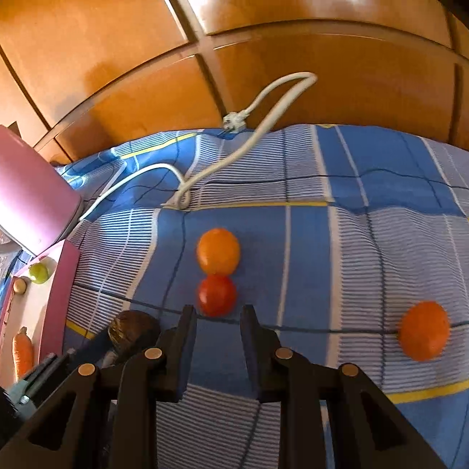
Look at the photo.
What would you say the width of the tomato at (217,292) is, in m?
0.026 metres.
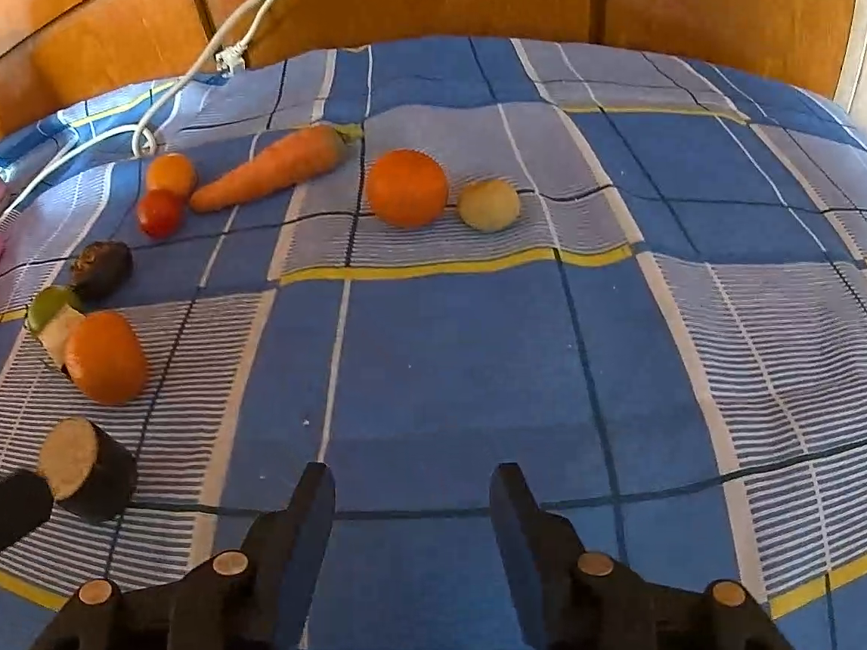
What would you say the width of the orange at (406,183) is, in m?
0.038 metres.
